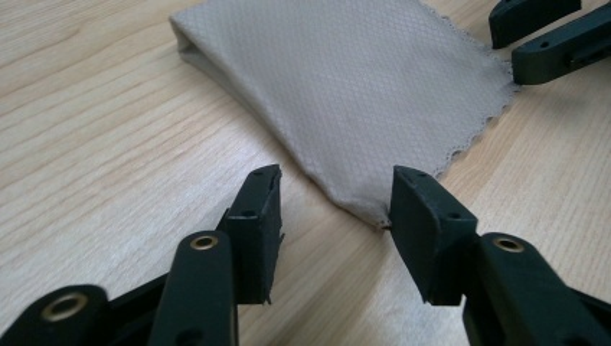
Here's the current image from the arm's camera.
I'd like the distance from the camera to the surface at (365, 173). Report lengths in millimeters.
105

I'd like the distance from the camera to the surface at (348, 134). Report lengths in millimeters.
113

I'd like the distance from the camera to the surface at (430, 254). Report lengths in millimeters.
72

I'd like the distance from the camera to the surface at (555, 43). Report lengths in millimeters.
132

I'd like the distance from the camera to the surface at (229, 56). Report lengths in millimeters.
129

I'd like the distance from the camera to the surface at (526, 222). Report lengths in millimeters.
124

